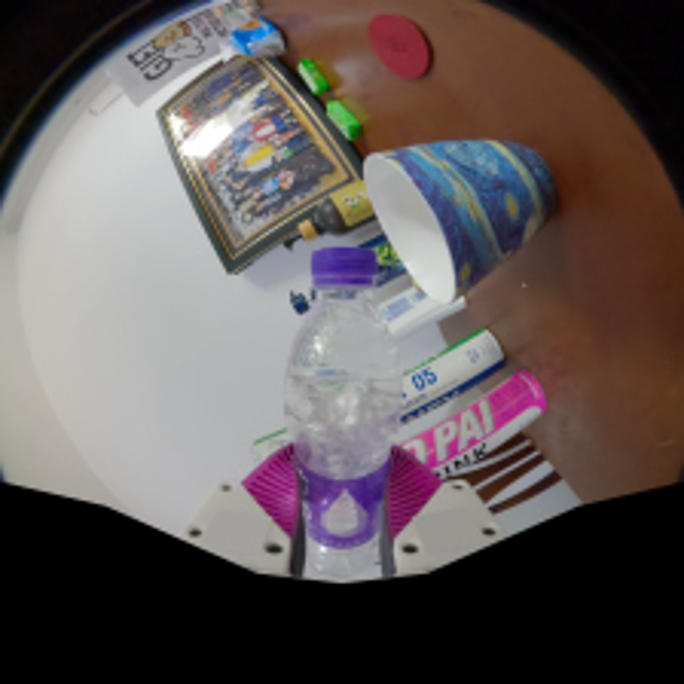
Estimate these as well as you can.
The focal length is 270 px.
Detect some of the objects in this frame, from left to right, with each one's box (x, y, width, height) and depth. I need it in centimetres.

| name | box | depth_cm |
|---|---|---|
| framed picture | [159, 55, 201, 220] | 42.5 |
| small dark bottle | [299, 180, 77, 61] | 37.3 |
| green wrapped candy | [327, 101, 33, 39] | 31.9 |
| blue patterned cup | [363, 140, 193, 162] | 9.1 |
| pink tube package | [403, 369, 144, 110] | 24.9 |

